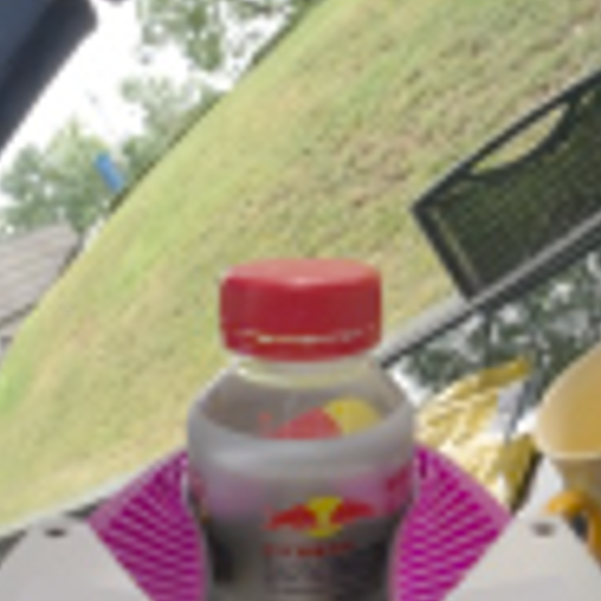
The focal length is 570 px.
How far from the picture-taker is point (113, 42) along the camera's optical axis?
531.7cm

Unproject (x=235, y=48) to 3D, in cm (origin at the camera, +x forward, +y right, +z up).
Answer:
(524.0, -65.0, 250.3)

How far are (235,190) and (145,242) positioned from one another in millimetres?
1267

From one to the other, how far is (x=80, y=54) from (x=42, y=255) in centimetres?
538.5

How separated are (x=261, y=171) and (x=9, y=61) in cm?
270.6

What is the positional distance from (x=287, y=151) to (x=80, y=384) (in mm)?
2807

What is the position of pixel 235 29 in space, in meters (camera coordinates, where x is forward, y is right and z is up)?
(5.156, -0.648, 2.685)

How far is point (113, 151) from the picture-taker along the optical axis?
19.442 ft

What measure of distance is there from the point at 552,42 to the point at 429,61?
95.1 centimetres

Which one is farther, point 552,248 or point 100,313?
point 100,313

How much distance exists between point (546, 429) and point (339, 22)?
198.81 inches

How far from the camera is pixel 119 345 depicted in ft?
15.43

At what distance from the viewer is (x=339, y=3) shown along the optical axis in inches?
188.67

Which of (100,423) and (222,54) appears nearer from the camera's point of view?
(100,423)

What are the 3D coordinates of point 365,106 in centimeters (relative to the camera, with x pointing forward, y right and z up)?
(386.7, 47.0, 137.6)

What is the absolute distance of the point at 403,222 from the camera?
3.13m

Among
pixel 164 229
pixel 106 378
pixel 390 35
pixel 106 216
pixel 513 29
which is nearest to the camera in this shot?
pixel 513 29

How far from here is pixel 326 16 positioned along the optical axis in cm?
483.5

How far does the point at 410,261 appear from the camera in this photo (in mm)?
2980

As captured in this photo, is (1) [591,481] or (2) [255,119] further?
(2) [255,119]

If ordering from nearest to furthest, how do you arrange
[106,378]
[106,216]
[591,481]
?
[591,481] → [106,378] → [106,216]

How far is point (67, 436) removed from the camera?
4632mm

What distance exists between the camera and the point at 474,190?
3.128 ft
